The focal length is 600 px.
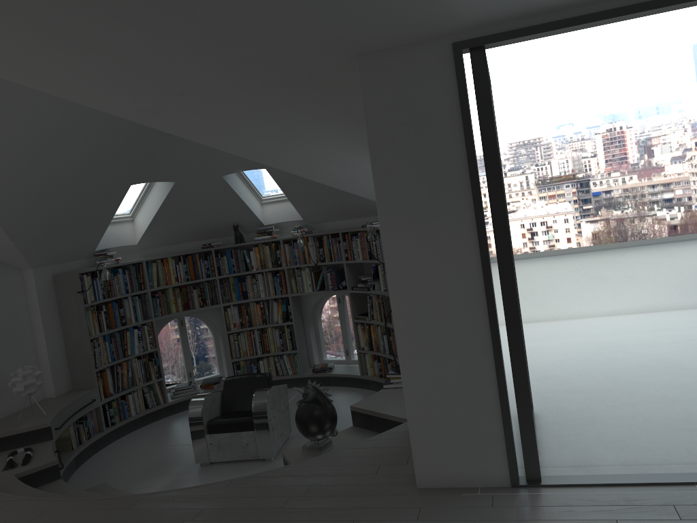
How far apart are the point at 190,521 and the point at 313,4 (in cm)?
288

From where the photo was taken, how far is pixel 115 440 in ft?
23.4

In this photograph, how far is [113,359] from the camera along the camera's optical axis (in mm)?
7255

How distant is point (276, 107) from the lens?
148 inches

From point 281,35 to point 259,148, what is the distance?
124cm

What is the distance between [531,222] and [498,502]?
56.3ft

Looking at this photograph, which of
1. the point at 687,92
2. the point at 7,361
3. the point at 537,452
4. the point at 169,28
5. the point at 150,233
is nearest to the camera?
the point at 169,28

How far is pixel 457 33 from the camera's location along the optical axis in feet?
10.3

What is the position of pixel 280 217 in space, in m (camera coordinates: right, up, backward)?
(-0.94, 0.35, -8.28)

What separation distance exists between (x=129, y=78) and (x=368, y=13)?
4.70 ft

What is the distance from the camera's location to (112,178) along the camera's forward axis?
6.26 m

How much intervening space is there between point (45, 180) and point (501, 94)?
54.0 feet

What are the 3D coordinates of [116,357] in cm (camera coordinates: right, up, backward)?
(-280, -138, -730)

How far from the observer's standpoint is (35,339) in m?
6.78

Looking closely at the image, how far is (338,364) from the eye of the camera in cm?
844

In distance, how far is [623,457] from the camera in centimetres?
345

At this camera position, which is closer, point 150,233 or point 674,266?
point 674,266

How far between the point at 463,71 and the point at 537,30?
41 centimetres

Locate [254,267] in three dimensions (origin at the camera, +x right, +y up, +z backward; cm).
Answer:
(-127, -33, -819)

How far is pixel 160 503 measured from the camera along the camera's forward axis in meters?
3.72

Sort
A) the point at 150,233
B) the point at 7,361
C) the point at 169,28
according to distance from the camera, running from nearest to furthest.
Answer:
1. the point at 169,28
2. the point at 7,361
3. the point at 150,233

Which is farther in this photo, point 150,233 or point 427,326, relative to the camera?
point 150,233
